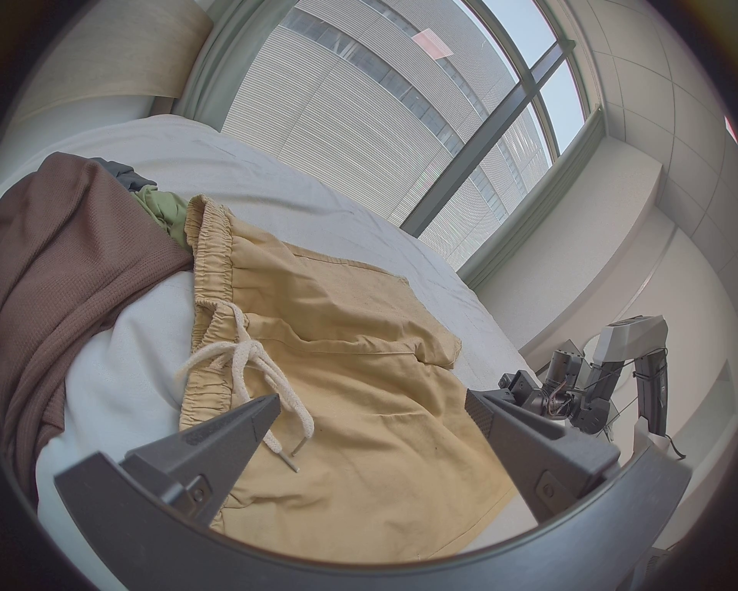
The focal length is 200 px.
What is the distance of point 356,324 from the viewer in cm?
19.8

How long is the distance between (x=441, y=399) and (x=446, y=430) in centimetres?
4.6

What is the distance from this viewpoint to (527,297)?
1.552m

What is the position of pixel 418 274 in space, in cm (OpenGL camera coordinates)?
(17.1, 7.6, -67.2)

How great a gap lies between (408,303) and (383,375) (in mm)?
243

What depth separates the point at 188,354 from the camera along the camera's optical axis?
0.098 metres

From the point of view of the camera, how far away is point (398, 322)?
24.6 centimetres

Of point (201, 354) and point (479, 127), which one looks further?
point (479, 127)

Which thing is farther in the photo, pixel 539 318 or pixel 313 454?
pixel 539 318

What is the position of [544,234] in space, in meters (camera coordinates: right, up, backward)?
(1.700, 0.596, -1.489)

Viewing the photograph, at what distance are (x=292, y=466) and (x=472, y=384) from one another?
36.5 centimetres

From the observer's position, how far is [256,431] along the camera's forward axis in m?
0.066

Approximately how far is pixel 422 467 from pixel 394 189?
1.359 m

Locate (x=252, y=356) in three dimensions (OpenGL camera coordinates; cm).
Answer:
(-7.7, -4.0, -11.7)

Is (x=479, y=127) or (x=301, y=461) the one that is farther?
(x=479, y=127)

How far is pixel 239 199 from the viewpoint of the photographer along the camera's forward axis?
1.021ft

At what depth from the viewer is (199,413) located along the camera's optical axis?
3.22 inches

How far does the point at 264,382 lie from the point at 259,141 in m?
1.142

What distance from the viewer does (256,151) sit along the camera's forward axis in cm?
66.6

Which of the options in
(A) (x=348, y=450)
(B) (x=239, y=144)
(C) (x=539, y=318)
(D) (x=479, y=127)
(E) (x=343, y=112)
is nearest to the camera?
(A) (x=348, y=450)

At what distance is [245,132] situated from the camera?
0.696 metres

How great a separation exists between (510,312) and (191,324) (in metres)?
2.118

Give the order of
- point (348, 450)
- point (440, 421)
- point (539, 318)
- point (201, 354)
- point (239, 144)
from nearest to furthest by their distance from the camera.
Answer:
point (201, 354) < point (348, 450) < point (440, 421) < point (239, 144) < point (539, 318)
